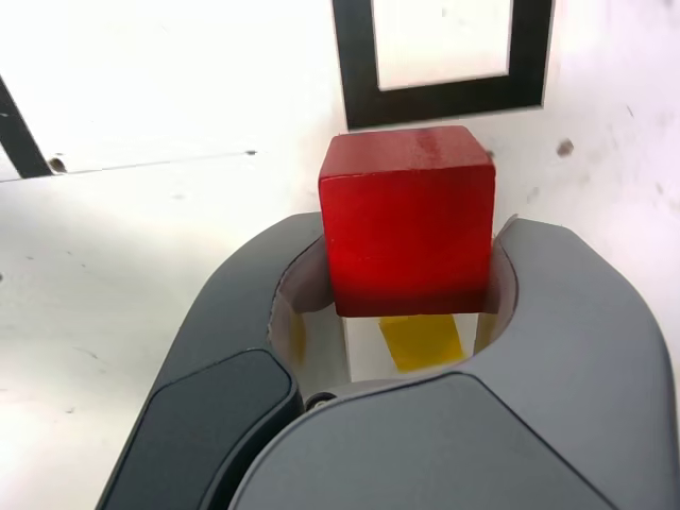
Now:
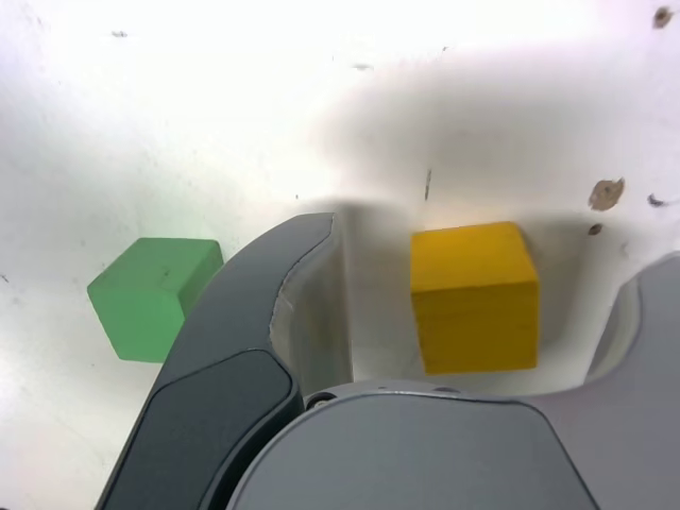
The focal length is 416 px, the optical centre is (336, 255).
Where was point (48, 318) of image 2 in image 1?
[126, 380]
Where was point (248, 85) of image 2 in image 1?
[260, 214]
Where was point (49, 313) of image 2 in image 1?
[127, 377]
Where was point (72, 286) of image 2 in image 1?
[145, 354]
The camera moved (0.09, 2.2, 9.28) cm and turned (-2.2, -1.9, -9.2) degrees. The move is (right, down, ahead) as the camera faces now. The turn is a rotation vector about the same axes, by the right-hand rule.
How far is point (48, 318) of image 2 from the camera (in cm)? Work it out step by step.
Same point in image 1: (126, 380)
Lens distortion: small
With the camera's turn undone = (126, 380) rotated by (2.2, 1.9, 9.2) degrees = (129, 328)
Parallax in x = 129 − 48 = 81 px
Pixels from centre = 129 − 336 = -207 px
Depth = (focal length × move right − pixels from centre × move ahead) / parallax = (416 × 0.09 − (-207) × 9.28) / 81 = (37.44 − (-1920.96)) / 81 = 1958.4 / 81 = 24.2 cm
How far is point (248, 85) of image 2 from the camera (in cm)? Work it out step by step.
Same point in image 1: (260, 214)
Lens distortion: small
With the camera's turn undone = (260, 214) rotated by (2.2, 1.9, 9.2) degrees = (283, 188)
Parallax in y = 188 − 85 = 103 px
Pixels from centre = 188 − 255 = -67 px
Depth = (focal length × move down − pixels from centre × move ahead) / parallax = (416 × 2.2 − (-67) × 9.28) / 103 = (915.2 − (-621.76)) / 103 = 1536.96 / 103 = 14.9 cm
